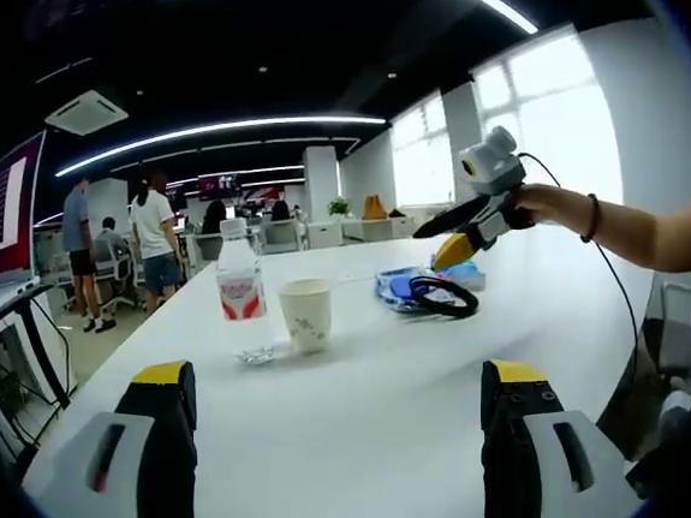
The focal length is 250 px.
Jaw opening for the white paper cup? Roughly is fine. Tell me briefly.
Approximately 6 cm.
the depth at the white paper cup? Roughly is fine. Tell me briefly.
30 cm.
